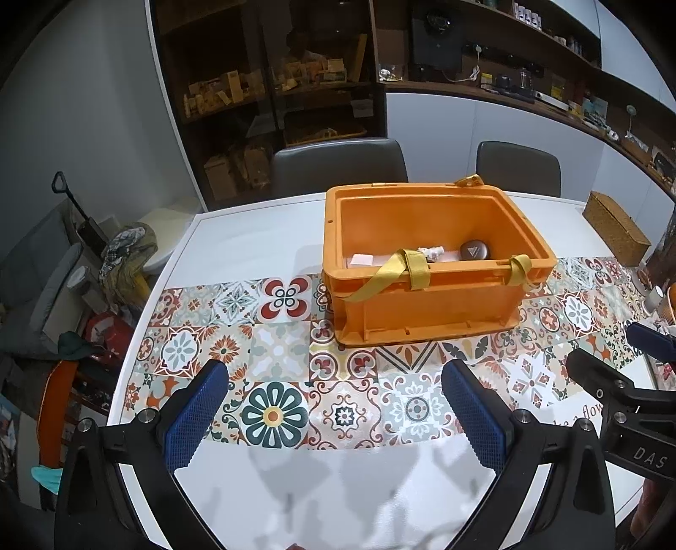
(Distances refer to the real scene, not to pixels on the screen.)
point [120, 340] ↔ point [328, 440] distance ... 1484 millimeters
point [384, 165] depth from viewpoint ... 664 millimeters
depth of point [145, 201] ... 1329 millimeters
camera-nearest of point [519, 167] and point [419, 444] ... point [419, 444]
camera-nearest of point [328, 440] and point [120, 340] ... point [328, 440]
